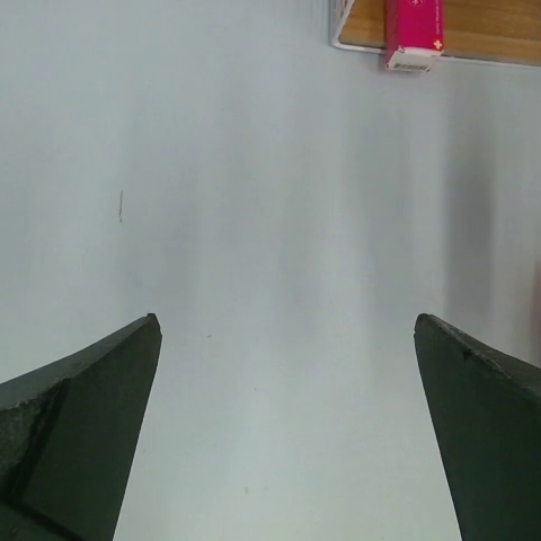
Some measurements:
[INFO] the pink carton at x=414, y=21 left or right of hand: right
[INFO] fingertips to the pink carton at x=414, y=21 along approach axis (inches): 11.2
